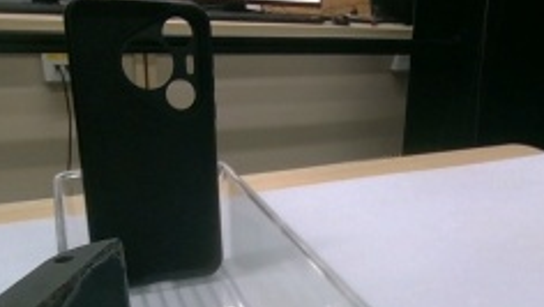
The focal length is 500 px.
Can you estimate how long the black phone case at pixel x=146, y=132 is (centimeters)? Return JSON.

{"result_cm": 16.4}

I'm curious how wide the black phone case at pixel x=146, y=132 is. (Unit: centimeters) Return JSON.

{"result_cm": 7.7}

